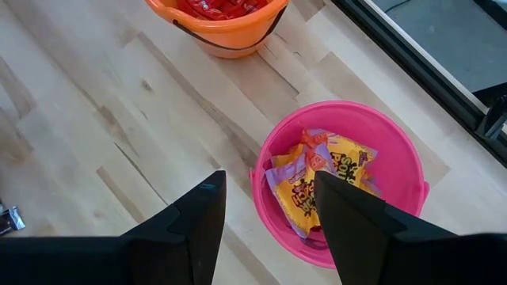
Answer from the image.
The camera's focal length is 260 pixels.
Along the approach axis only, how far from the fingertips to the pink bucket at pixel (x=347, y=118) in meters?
0.146
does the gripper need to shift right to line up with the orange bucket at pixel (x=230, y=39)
no
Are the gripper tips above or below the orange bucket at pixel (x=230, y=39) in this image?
below
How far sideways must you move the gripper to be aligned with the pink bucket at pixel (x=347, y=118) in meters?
0.081 right
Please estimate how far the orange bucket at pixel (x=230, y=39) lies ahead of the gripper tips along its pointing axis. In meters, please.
0.164
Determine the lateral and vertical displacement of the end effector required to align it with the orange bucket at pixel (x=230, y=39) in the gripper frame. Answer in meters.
0.032 left and 0.060 up
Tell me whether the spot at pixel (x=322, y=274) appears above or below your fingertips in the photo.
below
